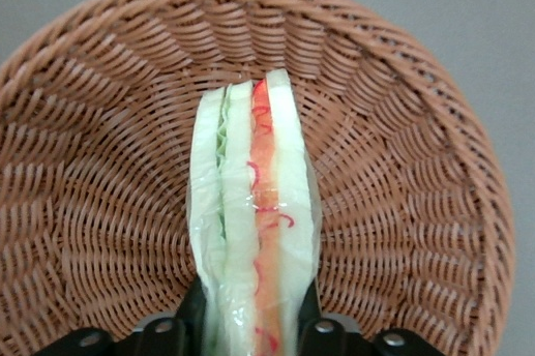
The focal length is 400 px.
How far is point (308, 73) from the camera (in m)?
0.23
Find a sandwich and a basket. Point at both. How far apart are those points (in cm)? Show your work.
Sandwich: at (255, 223), depth ≈ 14.9 cm
Basket: at (77, 172), depth ≈ 23.8 cm
Difference across the image ≈ 11.5 cm
Depth difference = 23.8 - 14.9 = 8.9 cm
Total distance = √(difference across the image² + depth difference²) = √(11.5² + 8.9²) = 14.5 cm
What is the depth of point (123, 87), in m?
0.23
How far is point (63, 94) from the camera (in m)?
0.21
